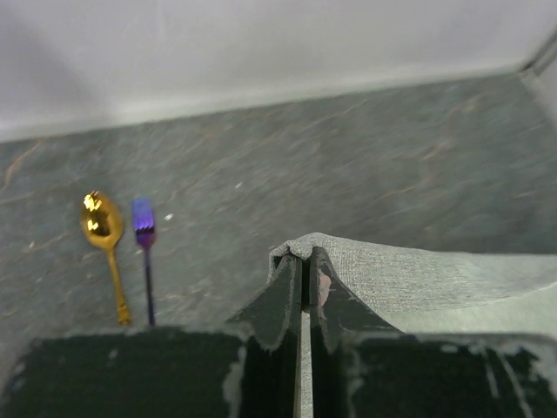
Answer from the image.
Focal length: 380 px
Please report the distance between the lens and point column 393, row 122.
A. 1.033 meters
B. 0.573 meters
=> B
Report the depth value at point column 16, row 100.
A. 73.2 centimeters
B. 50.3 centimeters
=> B
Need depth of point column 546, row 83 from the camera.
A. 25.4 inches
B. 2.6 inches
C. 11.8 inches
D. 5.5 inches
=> A
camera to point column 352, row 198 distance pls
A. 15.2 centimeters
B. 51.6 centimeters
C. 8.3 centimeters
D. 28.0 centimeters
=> B
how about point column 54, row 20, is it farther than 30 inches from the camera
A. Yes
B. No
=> B
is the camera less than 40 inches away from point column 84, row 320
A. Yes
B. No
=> A
